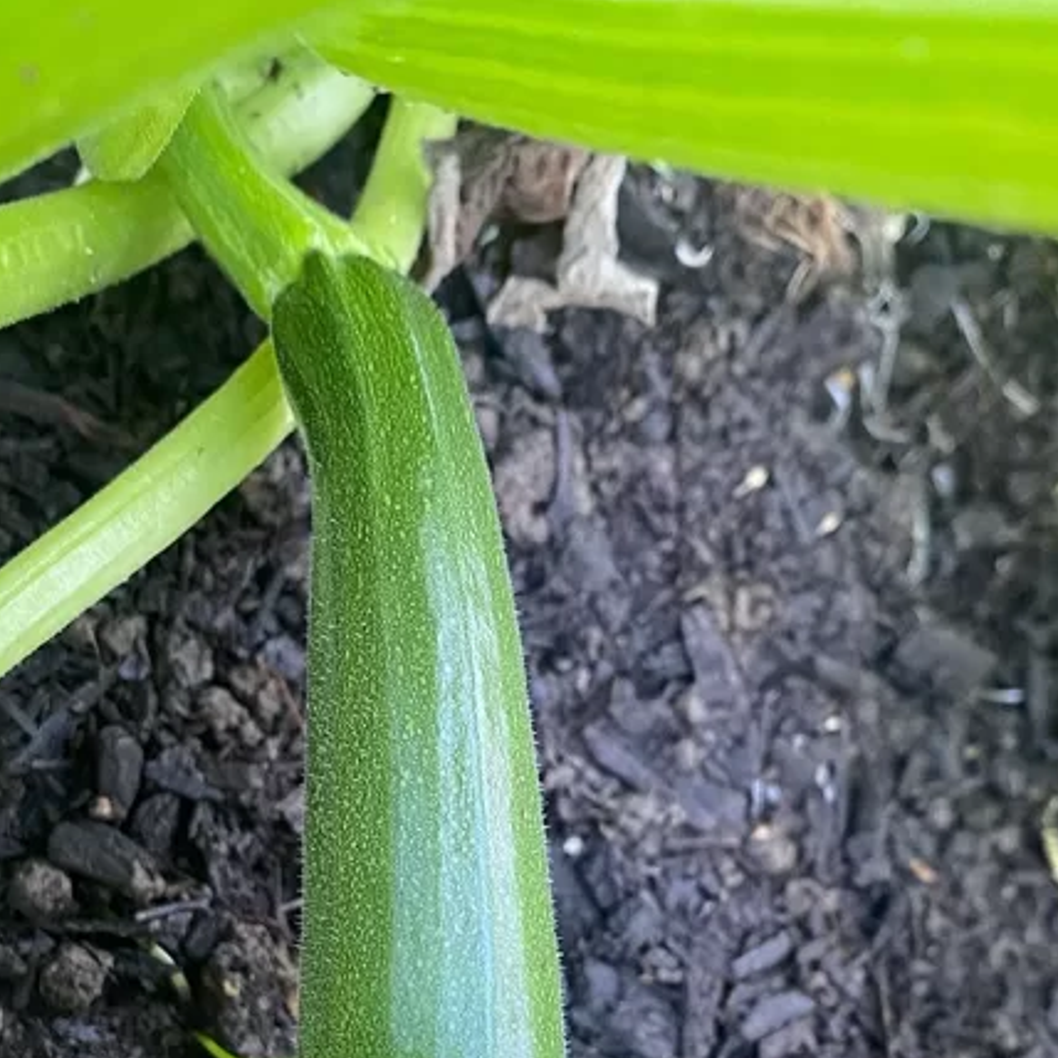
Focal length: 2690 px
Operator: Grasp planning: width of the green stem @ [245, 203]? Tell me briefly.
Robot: Around 1.7cm across.
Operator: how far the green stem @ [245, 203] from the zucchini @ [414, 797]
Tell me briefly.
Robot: My estimate is 11.3cm.
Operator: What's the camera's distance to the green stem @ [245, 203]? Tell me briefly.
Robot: 45.7cm.
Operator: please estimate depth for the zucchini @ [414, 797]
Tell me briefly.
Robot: It's roughly 42.0cm from the lens.
